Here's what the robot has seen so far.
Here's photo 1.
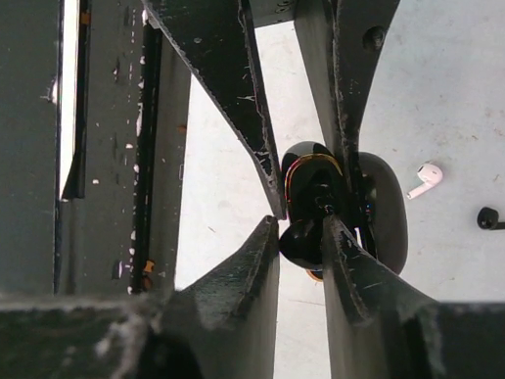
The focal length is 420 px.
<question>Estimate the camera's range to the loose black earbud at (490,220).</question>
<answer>30.9 centimeters</answer>
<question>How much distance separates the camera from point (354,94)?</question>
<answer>13.2 centimeters</answer>
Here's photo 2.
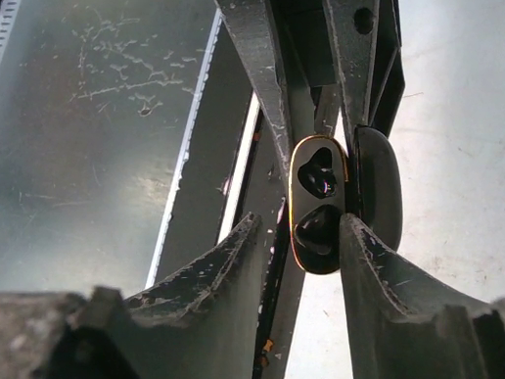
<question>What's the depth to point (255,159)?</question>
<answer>41.6 centimeters</answer>
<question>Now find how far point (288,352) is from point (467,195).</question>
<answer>20.3 centimeters</answer>
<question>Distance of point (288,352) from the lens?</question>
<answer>37.3 centimeters</answer>
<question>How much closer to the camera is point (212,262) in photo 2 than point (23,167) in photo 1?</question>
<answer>23.5 centimeters</answer>
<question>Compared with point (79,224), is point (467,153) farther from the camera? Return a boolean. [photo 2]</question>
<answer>False</answer>
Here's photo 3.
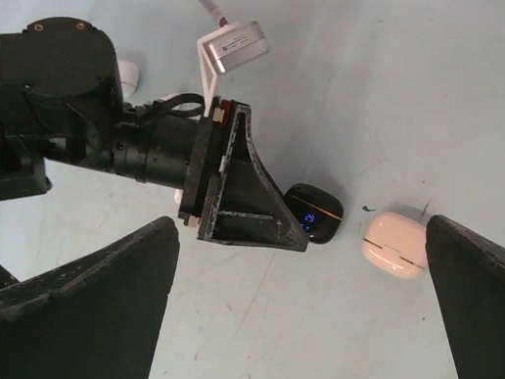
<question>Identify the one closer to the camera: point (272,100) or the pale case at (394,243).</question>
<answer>The pale case at (394,243)</answer>
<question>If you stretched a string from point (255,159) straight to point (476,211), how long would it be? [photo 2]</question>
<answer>20.5 centimeters</answer>
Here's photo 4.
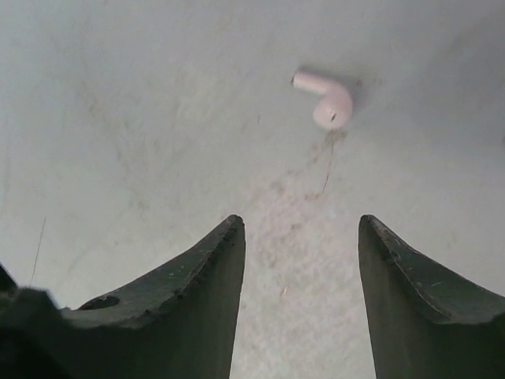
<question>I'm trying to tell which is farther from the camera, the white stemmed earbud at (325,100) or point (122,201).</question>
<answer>Point (122,201)</answer>
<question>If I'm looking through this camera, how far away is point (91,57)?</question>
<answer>23.8 centimeters</answer>
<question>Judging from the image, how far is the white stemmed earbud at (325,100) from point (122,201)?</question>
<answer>14.4 centimeters</answer>
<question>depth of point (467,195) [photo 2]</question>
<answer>32.5 centimeters</answer>
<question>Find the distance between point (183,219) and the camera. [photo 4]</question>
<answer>24.2 centimeters</answer>
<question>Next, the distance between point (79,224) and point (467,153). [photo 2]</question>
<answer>41.2 centimeters</answer>
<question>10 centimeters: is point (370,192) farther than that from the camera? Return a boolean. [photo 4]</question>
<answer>True</answer>
